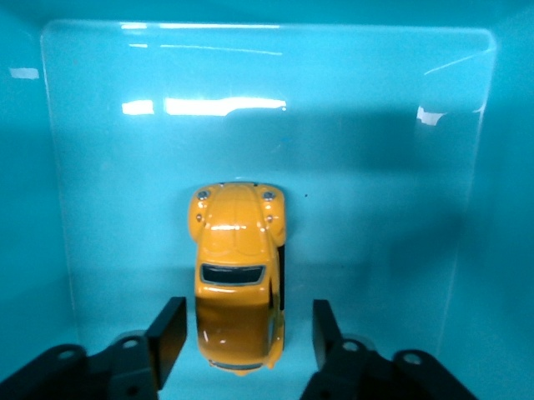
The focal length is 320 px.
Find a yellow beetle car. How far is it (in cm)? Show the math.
Position in the image: (239, 279)
Endpoints: (237, 182), (237, 374)
Span in the image = 374 − 182 = 192 px
Actual span ≈ 9.5 cm
Distance = focal length × actual span / span in the image = 320 × 9.5 / 192 = 15.8 cm
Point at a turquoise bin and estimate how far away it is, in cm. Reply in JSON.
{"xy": [375, 167], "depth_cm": 16.6}
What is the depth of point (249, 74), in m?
0.158
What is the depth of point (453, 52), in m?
0.151
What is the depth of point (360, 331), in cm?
18.9
